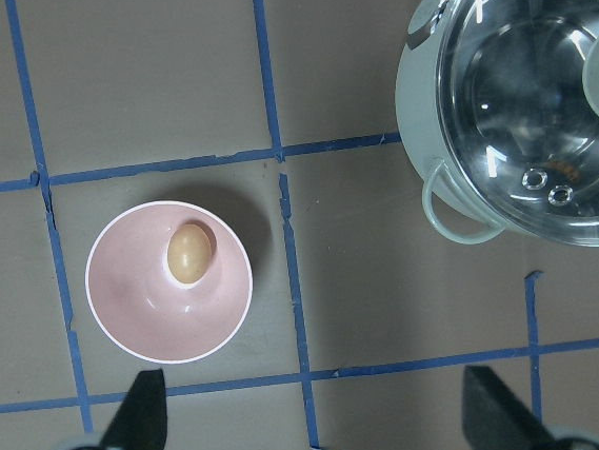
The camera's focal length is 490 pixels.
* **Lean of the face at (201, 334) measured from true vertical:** 25 deg
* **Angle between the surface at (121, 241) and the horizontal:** 67 deg
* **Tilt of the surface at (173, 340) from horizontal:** 66 deg
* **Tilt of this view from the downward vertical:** 10 deg
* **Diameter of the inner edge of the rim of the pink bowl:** 6 in
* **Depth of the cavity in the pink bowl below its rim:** 2 in
